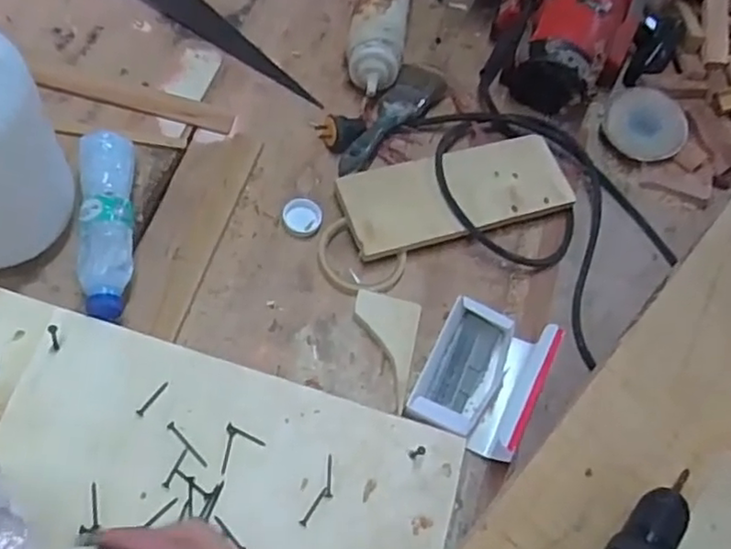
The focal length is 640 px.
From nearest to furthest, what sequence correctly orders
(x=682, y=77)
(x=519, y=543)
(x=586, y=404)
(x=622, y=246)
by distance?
1. (x=519, y=543)
2. (x=586, y=404)
3. (x=622, y=246)
4. (x=682, y=77)

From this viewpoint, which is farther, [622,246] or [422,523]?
[622,246]

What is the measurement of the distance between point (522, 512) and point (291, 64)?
55.6cm

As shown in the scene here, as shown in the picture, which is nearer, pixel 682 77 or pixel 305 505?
pixel 305 505

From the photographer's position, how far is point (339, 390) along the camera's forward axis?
610 mm

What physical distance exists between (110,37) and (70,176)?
225 mm

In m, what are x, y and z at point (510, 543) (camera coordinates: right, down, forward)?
(0.121, 0.226, 0.526)

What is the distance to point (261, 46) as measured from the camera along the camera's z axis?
771mm

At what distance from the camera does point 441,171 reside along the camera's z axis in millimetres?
711

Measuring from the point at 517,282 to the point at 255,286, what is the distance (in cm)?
28.5

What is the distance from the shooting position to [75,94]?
0.696 m

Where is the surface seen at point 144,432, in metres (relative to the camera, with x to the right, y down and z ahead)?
(-0.189, 0.136, 0.535)

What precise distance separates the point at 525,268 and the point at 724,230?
0.211 metres

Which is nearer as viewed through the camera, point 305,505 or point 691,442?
point 305,505

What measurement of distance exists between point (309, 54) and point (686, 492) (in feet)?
2.050

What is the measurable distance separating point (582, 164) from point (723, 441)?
0.340 metres

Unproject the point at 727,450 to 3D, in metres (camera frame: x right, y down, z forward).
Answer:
(0.341, 0.166, 0.598)

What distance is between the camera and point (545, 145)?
2.444 feet

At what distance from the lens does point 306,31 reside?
793 millimetres

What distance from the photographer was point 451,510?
0.555m

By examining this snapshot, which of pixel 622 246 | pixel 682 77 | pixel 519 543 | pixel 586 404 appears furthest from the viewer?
pixel 682 77

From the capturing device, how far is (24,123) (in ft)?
1.661

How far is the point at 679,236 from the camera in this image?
77.2cm
